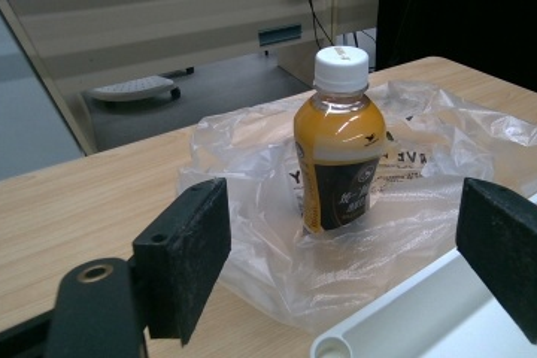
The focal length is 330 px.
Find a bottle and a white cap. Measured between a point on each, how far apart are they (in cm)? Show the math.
Bottle: pixel (337, 120), depth ≈ 18.5 cm
White cap: pixel (340, 60), depth ≈ 17.3 cm
Gap in the image plane ≈ 3.0 cm
Depth gap = 18.5 − 17.3 = 1.2 cm
Straight-line distance = √(gap in the image plane² + depth gap²) = √(3.0² + 1.2²) = 3.2 cm
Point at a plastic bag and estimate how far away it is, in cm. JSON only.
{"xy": [309, 278], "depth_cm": 16.8}
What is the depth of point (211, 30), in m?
1.308
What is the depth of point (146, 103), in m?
1.788
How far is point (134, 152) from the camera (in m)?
0.397
